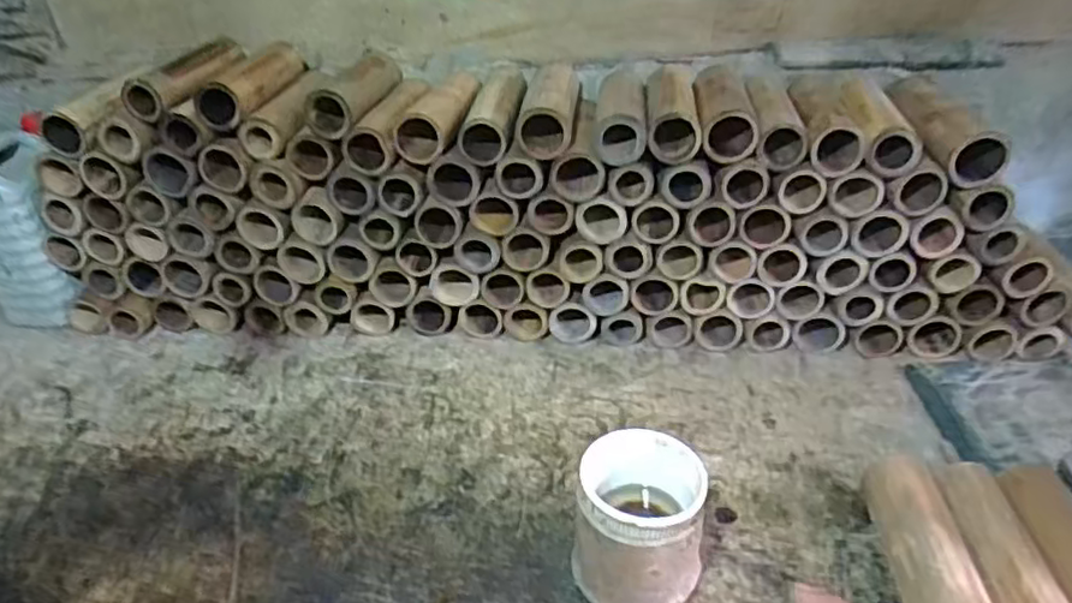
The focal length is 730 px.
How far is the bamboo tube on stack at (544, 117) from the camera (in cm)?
83.4
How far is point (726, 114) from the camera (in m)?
0.787
